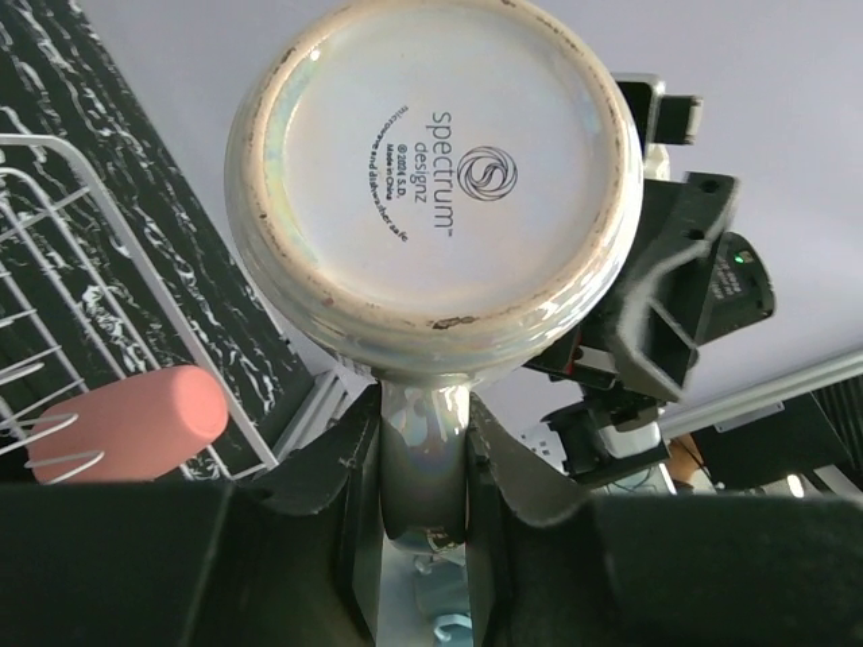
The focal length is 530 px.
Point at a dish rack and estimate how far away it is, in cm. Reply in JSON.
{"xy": [16, 423], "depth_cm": 35.5}
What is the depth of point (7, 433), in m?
0.353
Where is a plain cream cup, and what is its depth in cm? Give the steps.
Location: (433, 167)
Opposite edges: (300, 328), (639, 148)
Apparent size = sqrt((639 - 300)^2 + (328 - 148)^2) = 384 px
Actual size: about 7.7 cm
Depth = focal length * actual size / apparent size = 530 * 7.7 / 384 = 10.6 cm
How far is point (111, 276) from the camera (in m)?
0.495
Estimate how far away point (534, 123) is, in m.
0.106
